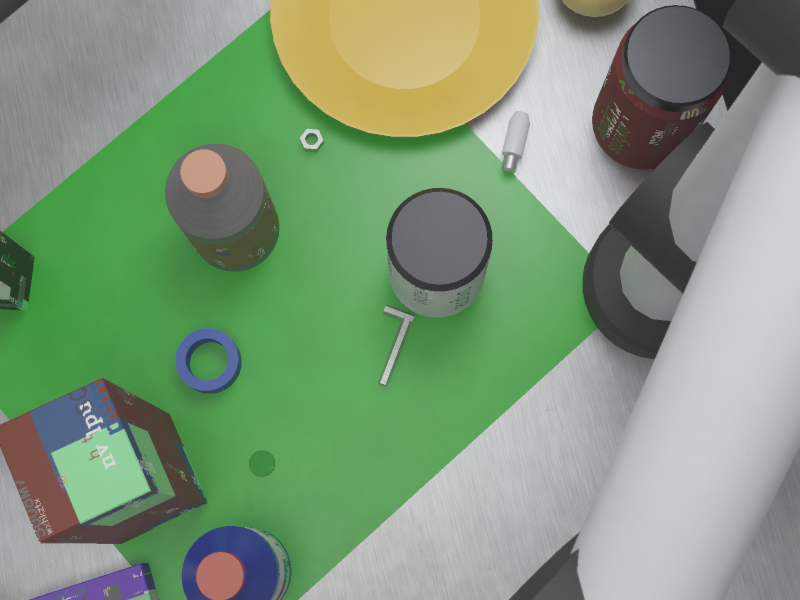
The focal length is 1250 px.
range to the bottle at pixel 222,206 ... 852 mm
depth excess of the hex key at pixel 397,342 over the box at pixel 99,466 ... 219 mm
distance from pixel 789,333 to pixel 623,507 ... 102 mm
sensor-to-jar at pixel 661,85 distance ... 850 mm
depth at pixel 555,542 ... 932 mm
pixel 789,333 observed depth ... 472 mm
estimated 3D distance, the bottle at pixel 222,206 to pixel 615,46 ... 360 mm
